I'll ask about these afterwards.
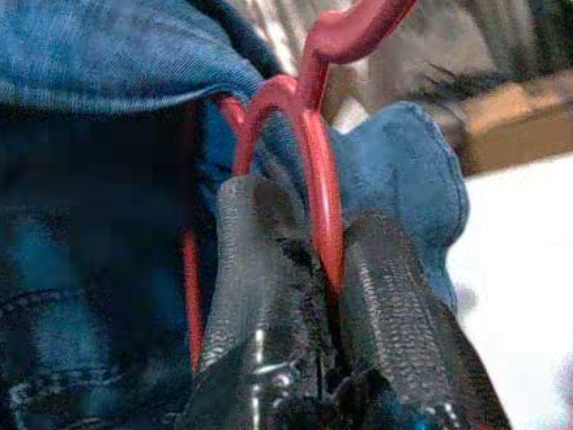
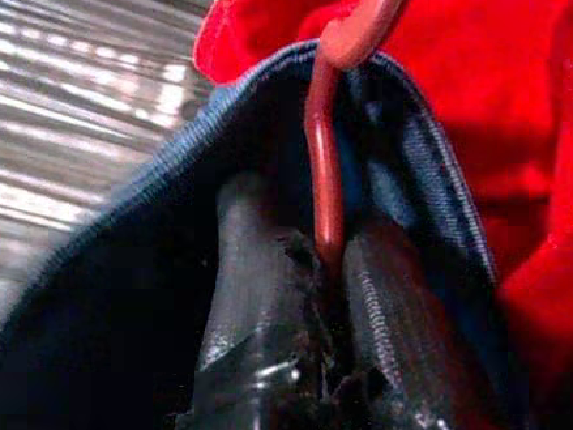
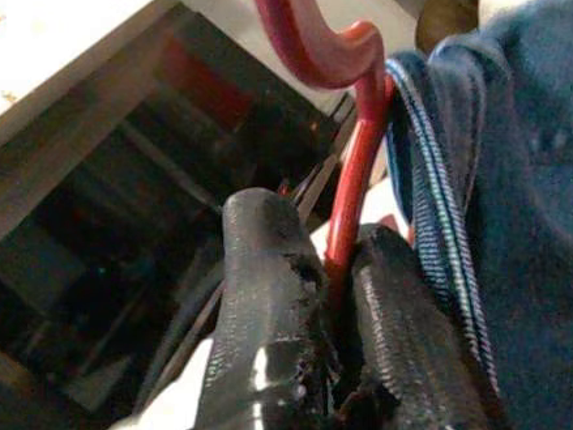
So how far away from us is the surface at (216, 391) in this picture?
I'd say 63 mm.

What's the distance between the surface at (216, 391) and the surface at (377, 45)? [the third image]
Somewhere around 61 mm.

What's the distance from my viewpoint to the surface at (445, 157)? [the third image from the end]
The depth is 224 mm.

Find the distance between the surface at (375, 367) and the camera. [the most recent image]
The depth is 64 mm.

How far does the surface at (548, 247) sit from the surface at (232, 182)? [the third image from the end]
Roughly 437 mm in a straight line.

